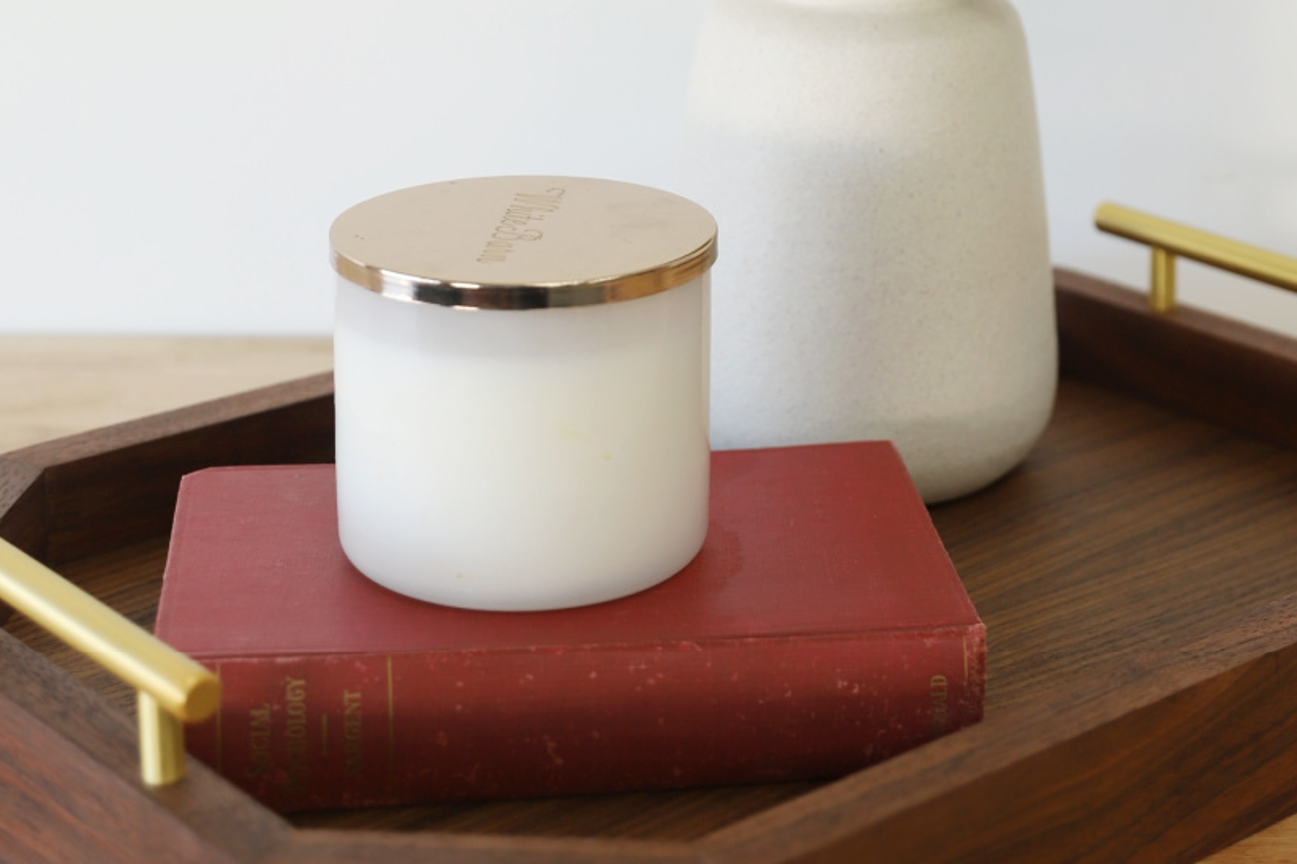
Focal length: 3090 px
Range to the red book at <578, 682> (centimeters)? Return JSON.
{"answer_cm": 78.6}
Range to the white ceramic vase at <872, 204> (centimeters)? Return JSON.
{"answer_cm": 91.9}
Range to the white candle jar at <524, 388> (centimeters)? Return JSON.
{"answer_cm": 77.6}
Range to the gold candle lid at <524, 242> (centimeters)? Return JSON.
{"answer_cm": 79.2}
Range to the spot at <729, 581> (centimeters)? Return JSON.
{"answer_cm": 82.2}
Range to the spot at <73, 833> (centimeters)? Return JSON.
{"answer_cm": 75.1}
